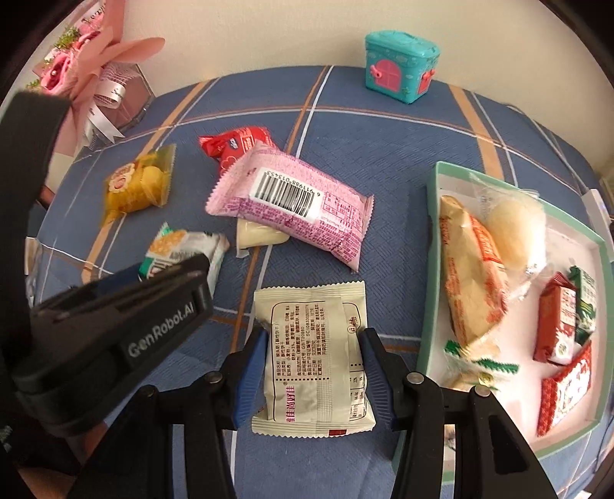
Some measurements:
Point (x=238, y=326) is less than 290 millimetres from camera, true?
yes
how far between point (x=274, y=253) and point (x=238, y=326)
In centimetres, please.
My estimate is 5.9 centimetres.
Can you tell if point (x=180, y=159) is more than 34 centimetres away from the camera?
no
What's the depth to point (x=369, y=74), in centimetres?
It's 21.3 centimetres away.
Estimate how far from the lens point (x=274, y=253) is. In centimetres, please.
It's roughly 17.3 centimetres from the lens.
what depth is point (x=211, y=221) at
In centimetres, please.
18.8 centimetres, roughly.
